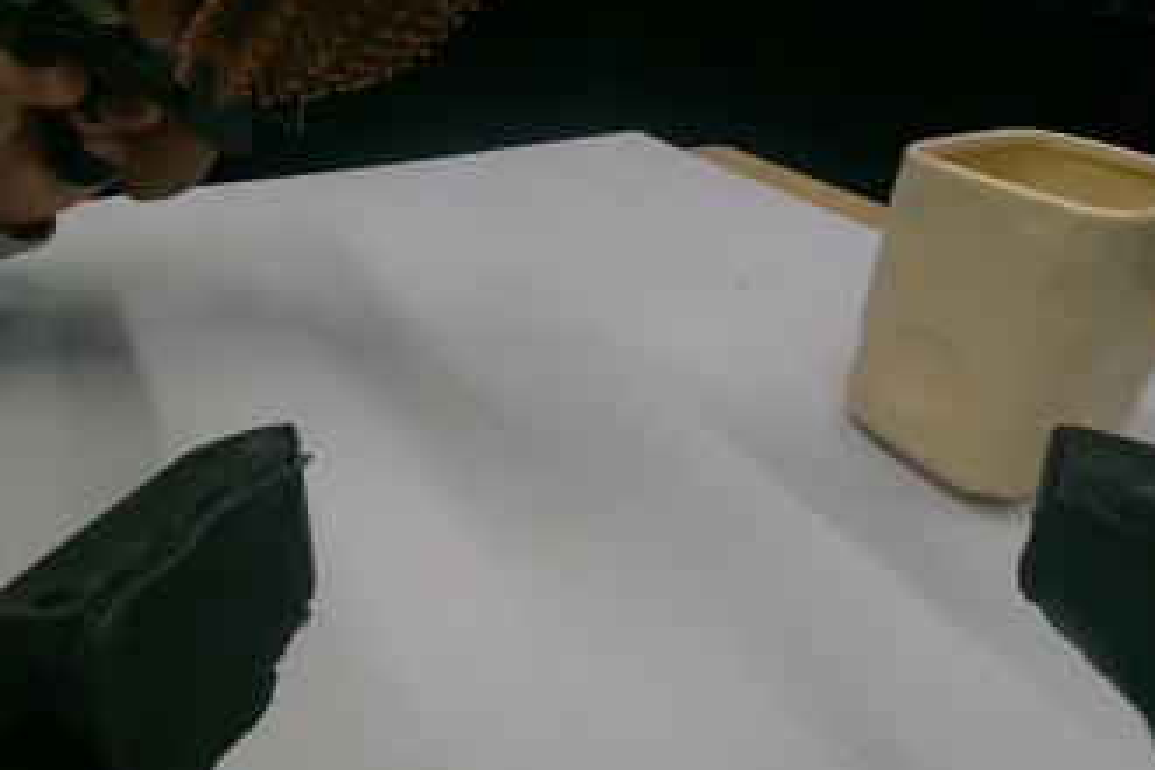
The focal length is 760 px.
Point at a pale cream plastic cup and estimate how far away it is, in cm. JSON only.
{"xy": [1051, 229], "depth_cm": 21.5}
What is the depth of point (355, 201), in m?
0.508
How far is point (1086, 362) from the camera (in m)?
0.236
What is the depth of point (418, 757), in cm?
18.6
